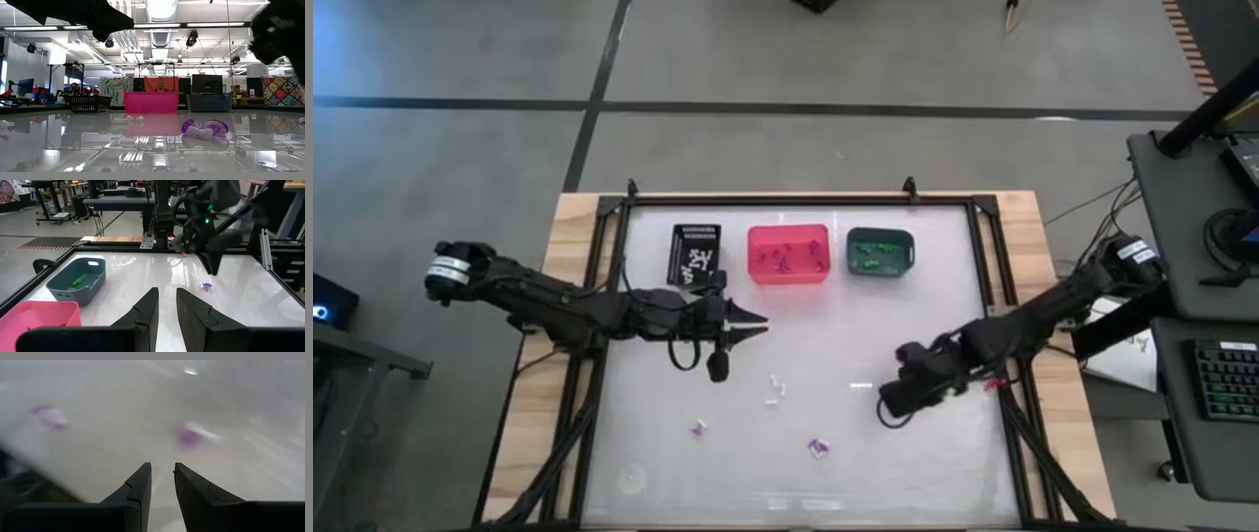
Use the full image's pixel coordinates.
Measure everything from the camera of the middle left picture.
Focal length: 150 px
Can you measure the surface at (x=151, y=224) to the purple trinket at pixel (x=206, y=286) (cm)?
Roughly 32.8 centimetres
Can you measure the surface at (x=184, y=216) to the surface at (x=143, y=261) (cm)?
Roughly 44.4 centimetres
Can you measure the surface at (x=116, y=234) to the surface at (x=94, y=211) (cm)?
Roughly 213.3 centimetres
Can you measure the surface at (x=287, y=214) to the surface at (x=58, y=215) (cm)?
Roughly 458.1 centimetres
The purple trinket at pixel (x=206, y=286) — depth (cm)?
Roughly 43.8 centimetres
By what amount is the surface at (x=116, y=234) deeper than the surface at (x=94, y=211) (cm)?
Roughly 208.1 centimetres
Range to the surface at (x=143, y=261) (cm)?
Roughly 56.4 centimetres
